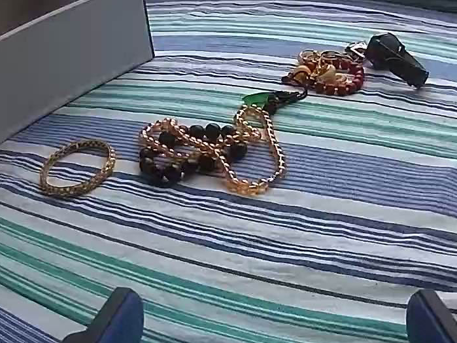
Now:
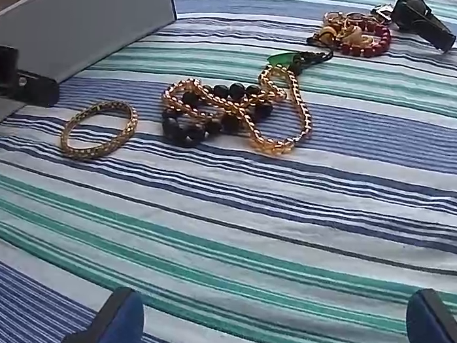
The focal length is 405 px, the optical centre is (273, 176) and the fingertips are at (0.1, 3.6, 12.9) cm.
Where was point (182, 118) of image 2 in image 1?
[159, 158]
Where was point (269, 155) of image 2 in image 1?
[243, 195]
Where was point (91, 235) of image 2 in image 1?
[70, 274]
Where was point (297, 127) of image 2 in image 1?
[271, 168]
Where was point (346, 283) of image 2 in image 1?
[320, 320]
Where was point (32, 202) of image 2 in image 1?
[12, 239]
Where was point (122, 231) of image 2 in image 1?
[101, 270]
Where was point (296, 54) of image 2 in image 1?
[271, 93]
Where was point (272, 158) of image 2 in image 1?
[247, 198]
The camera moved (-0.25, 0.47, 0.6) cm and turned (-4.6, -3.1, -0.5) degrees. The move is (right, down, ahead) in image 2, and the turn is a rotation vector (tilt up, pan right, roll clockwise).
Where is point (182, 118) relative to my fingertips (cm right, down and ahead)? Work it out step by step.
In image 1: (159, 158)
Lens distortion: small
Without the rotation = (159, 158) rotated by (4.6, 3.1, 0.5) degrees = (182, 125)
Shift in y = 125 − 118 = 7 px, too small to triangulate
Depth by eye ≈ 30.0 cm
Right of the camera ≈ -6.9 cm
Down from the camera ≈ -4.4 cm
Offset = (right, down, depth) − fingertips = (-6.9, -4.4, 30.0) − (0.1, 3.6, 12.9) = (-7.0, -8.0, 17.1) cm
Would closing now pinch that exact spot? no
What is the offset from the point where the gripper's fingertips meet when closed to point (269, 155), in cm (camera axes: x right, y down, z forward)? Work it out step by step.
In image 1: (243, 195)
Lens distortion: small
Without the rotation = (243, 195) rotated by (4.6, 3.1, 0.5) degrees = (265, 162)
Shift in y = 162 − 155 = 7 px, too small to triangulate
Depth by eye ≈ 26.6 cm
Right of the camera = (x − centre x) × depth / focal length = (269 − 273) × 26.6 / 405 = -0.3 cm
Down from the camera = (y − centre y) × depth / focal length = (155 − 176) × 26.6 / 405 = -1.4 cm
Offset = (right, down, depth) − fingertips = (-0.3, -1.4, 26.6) − (0.1, 3.6, 12.9) = (-0.4, -5.0, 13.7) cm
Would closing now pinch that exact spot? no
